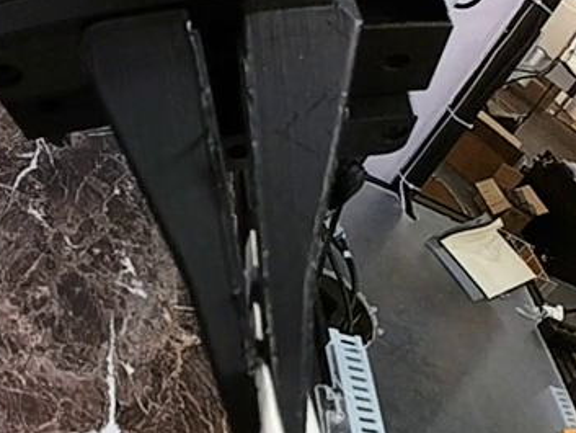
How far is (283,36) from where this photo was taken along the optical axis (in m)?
0.094

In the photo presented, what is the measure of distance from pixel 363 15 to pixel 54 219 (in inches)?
15.27

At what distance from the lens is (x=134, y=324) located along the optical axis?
0.409 meters

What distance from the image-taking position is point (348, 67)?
95 mm

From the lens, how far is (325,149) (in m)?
0.092

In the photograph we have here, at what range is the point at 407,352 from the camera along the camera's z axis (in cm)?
56.1

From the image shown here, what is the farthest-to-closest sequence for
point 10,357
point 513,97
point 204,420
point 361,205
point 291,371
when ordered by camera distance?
1. point 513,97
2. point 361,205
3. point 204,420
4. point 10,357
5. point 291,371

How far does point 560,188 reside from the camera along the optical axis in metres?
3.332

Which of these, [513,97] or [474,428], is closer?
[474,428]

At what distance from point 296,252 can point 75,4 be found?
0.060 meters

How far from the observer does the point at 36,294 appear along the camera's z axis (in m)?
0.379

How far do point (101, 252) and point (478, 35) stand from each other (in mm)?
564

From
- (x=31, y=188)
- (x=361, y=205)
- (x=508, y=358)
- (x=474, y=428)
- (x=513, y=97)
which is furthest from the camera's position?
(x=513, y=97)

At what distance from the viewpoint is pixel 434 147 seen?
811mm

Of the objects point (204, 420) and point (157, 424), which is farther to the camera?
point (204, 420)

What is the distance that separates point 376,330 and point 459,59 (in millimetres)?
402

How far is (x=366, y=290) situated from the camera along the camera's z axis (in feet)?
1.995

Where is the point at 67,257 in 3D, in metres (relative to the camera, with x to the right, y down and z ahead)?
(-0.175, 0.031, 0.422)

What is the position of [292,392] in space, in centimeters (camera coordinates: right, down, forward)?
(0.1, 2.8, 8.8)

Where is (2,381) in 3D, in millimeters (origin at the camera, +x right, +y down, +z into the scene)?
(-181, 104, 314)

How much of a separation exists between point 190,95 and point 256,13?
0.064ft

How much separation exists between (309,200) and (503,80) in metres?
0.736
